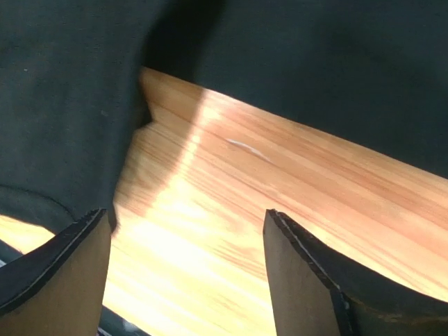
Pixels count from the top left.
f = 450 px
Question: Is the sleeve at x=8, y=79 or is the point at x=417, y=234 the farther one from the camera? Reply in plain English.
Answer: Seen from the camera, of the sleeve at x=8, y=79 and the point at x=417, y=234 the further one is the sleeve at x=8, y=79.

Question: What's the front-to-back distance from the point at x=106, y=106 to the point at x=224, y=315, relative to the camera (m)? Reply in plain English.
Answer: Along the depth axis, the point at x=224, y=315 lies beyond the point at x=106, y=106 by 0.029 m.

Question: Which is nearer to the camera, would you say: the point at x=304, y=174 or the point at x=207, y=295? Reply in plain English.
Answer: Checking the point at x=304, y=174 against the point at x=207, y=295, the one with less depth is the point at x=304, y=174.

